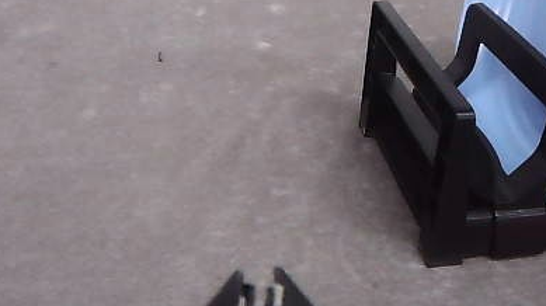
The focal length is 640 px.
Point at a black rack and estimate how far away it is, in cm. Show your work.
Pixel: (472, 208)
Edges: (510, 27), (534, 253)
Size in pixels = sqrt((534 - 510)^2 + (253 - 27)^2) = 227 px
Actual size ≈ 10.5 cm
Depth = focal length * actual size / size in pixels = 640 * 10.5 / 227 = 29.6 cm
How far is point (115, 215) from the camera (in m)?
0.316
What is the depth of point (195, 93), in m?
0.417
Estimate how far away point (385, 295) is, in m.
0.270
